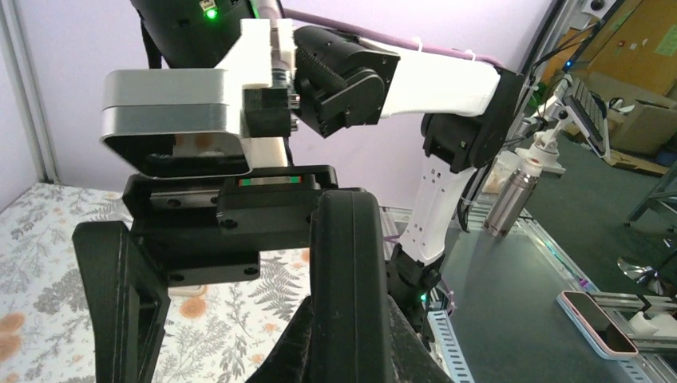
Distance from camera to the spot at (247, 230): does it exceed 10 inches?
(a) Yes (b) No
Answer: b
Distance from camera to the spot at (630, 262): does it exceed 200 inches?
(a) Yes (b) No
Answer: b
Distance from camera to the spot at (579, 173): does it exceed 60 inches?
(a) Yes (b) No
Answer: a
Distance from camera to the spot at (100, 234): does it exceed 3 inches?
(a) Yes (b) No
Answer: a
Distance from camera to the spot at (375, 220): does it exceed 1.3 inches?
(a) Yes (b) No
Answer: a
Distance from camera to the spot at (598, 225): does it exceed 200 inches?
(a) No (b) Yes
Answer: a
